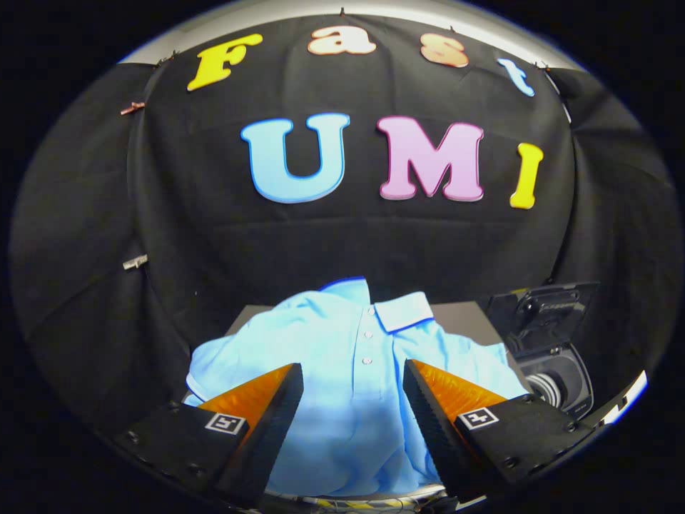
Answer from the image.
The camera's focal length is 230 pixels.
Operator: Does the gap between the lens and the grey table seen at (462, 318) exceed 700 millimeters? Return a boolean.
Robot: False
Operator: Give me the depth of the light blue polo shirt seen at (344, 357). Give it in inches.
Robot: 8.6 inches.
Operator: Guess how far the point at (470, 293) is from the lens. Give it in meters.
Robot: 0.858 meters.
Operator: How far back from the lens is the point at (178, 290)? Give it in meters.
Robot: 0.768 meters.
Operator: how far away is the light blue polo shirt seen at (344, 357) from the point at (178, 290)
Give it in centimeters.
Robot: 86.7 centimeters.
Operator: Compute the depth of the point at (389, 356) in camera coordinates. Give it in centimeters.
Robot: 21.3 centimeters.
